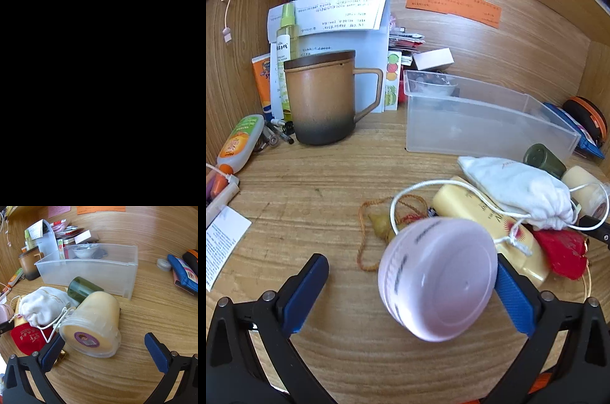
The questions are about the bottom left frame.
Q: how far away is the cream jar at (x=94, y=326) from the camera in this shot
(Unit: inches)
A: 2.9
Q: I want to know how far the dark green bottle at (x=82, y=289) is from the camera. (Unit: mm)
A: 144
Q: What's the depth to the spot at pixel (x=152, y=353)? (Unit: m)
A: 0.076
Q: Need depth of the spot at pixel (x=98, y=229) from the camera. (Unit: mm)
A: 300
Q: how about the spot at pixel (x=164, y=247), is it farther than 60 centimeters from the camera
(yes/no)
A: No
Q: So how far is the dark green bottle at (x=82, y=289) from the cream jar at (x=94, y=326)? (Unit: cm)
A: 8.6
